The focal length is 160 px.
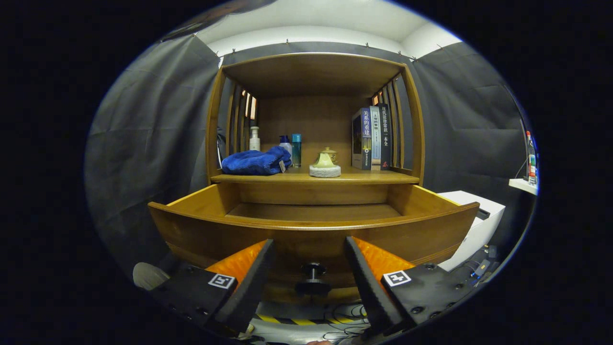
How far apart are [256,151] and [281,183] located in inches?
10.12

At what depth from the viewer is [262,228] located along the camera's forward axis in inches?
5.89

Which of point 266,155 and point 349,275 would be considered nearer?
point 349,275

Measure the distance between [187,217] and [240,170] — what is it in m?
0.27

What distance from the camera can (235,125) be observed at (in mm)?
497

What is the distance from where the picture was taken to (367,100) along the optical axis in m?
0.67

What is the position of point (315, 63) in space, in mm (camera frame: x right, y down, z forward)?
(15, -417, 363)

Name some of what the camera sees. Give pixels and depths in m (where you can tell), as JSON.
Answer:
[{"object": "dark knob", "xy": [313, 279]}, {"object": "tabletop", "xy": [364, 176], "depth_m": 0.392}]

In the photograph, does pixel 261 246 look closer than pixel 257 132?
Yes

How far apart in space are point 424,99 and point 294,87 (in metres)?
1.14

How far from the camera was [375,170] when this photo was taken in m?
0.52

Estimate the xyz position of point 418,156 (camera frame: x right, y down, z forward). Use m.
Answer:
(0.288, -0.068, 0.342)

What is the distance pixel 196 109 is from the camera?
0.83m

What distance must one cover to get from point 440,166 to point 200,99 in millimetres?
2013

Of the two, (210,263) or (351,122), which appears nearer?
(210,263)

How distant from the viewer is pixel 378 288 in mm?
60

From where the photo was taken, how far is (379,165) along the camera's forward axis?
529mm

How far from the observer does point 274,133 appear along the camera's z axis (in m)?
0.72
